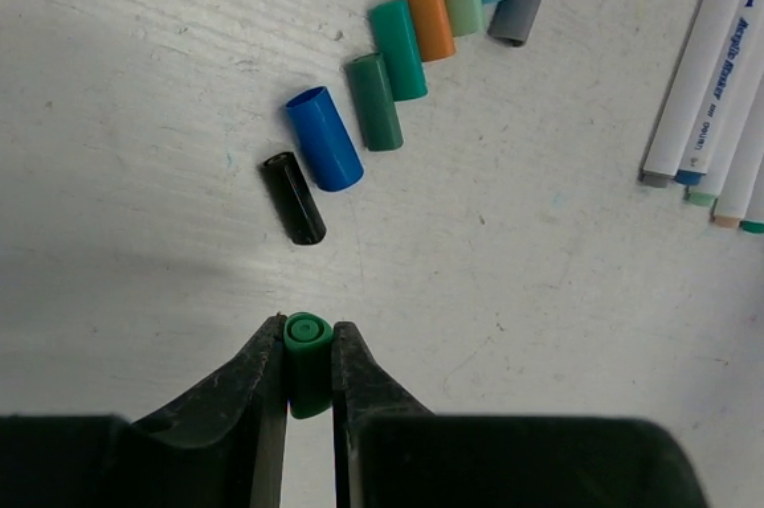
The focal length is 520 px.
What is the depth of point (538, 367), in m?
0.265
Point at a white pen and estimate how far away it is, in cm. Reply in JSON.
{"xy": [719, 4], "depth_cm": 21.4}
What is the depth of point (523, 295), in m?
0.241
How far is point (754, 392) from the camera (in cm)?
37.0
